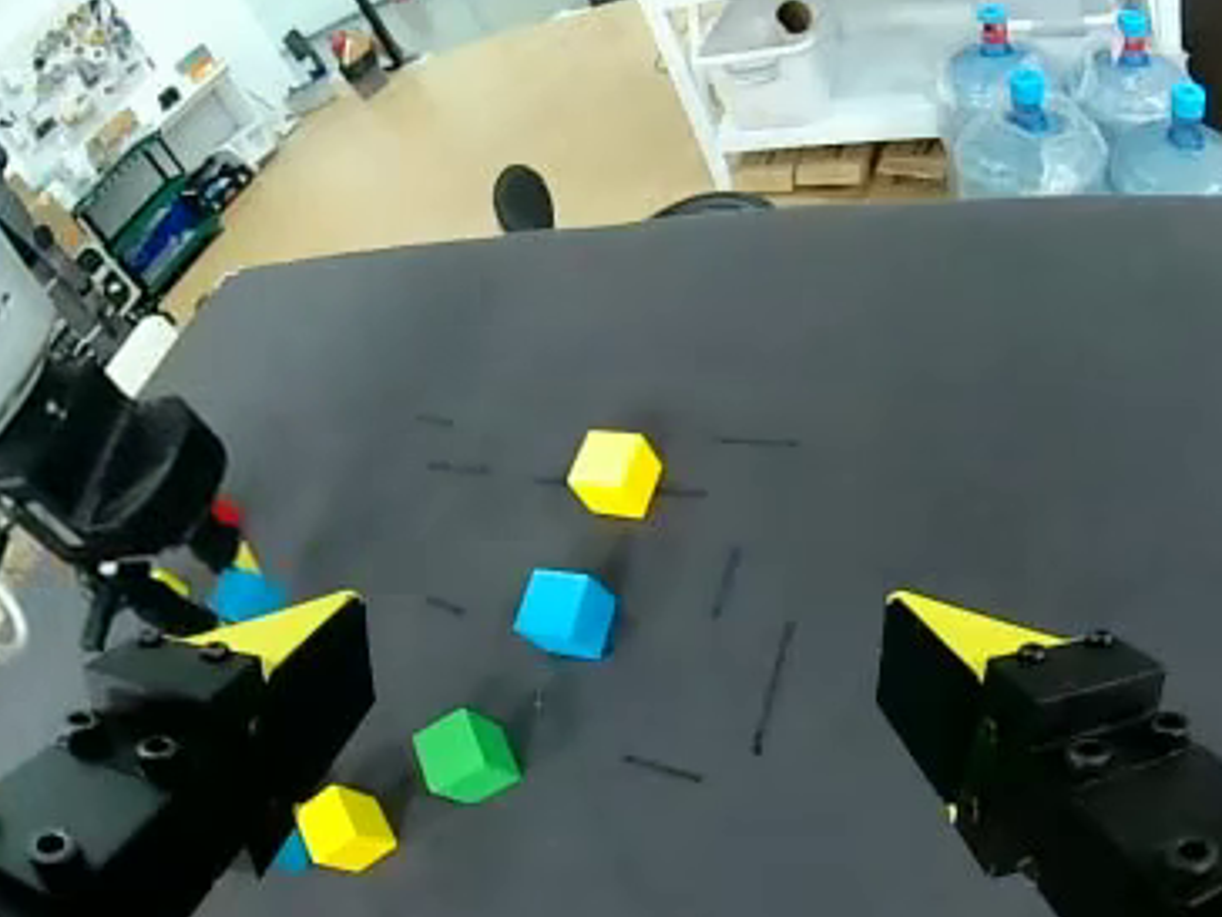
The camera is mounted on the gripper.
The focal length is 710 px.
What's the grasp width for the blue cube at (565, 616) in centimeters? Answer in JSON.
Answer: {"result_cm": 3.8}
What is the true 3D distance from the green cube at (468, 764) to the yellow cube at (616, 471) in centimeters? Answer in JSON.
Answer: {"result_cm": 14.9}
the yellow cube at (616, 471) broader than 7 centimetres
Answer in JSON.
Answer: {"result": false}
